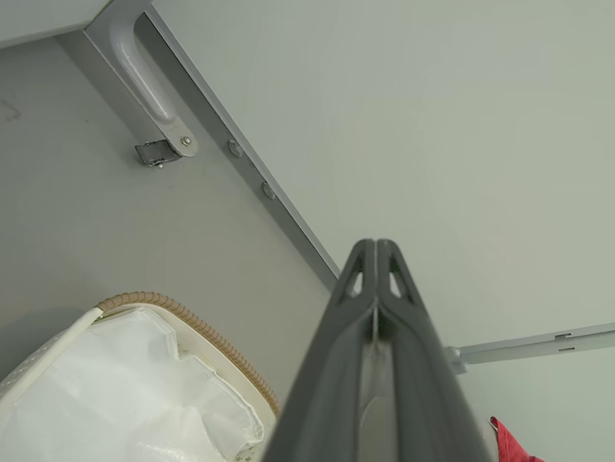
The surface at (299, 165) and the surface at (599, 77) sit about 49 centimetres from each other.
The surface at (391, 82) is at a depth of 54 centimetres.
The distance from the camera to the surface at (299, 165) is 68 centimetres.
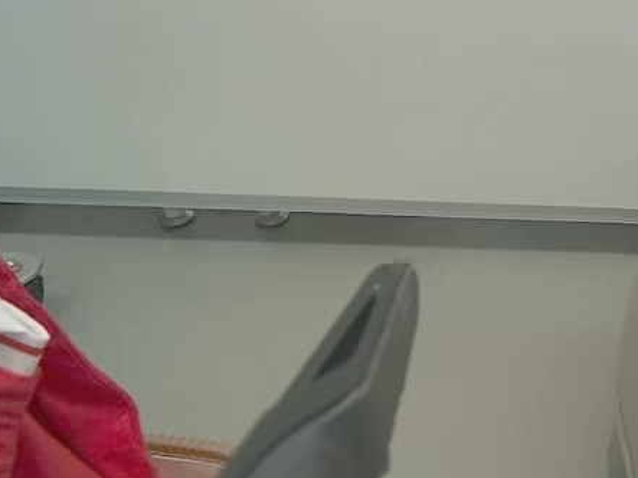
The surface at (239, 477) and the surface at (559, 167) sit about 68 centimetres from each other.
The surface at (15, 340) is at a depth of 28 centimetres.
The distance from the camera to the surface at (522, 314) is 72 centimetres.
